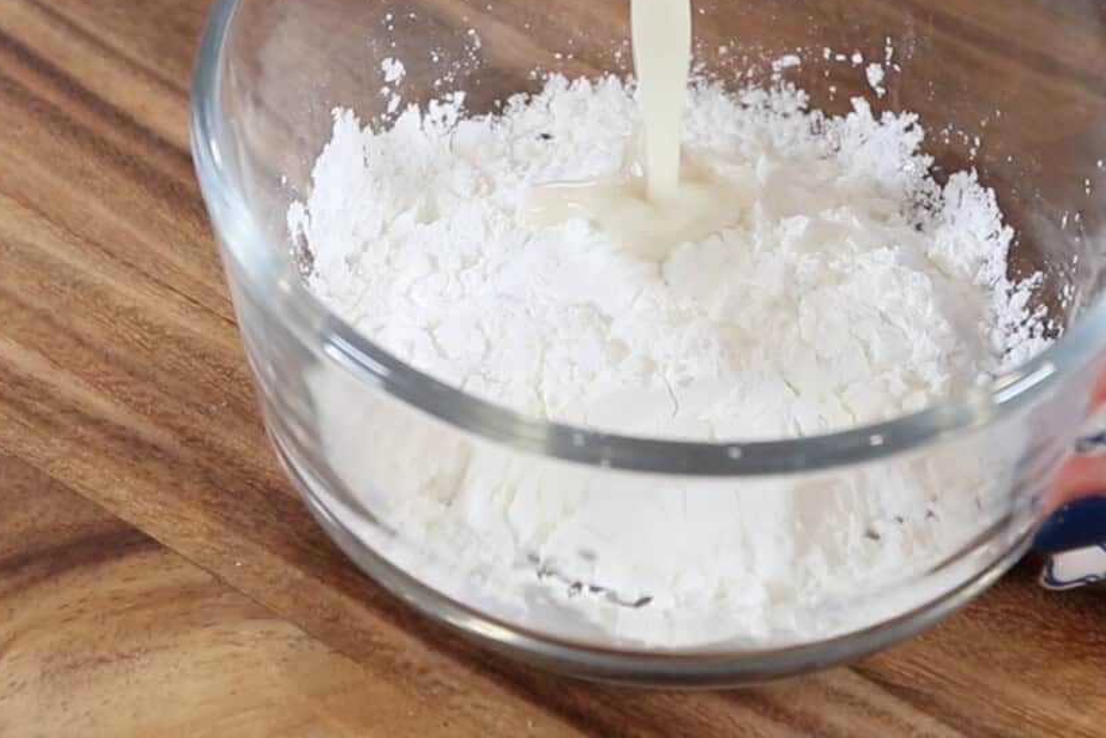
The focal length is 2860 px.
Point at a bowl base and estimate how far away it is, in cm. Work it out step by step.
Pixel: (653, 663)
Edges: (316, 520), (983, 591)
Size in the image = √((983 − 316)² + (591 − 520)²) = 671 px
True size ≈ 10.4 cm
Distance from the camera = focal length × true size / size in the image = 2860 × 10.4 / 671 = 44.3 cm
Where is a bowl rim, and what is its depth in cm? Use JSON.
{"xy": [692, 455], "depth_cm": 40.1}
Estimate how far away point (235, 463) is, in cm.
48.0
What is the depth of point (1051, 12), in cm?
50.8
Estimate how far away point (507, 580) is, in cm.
44.3
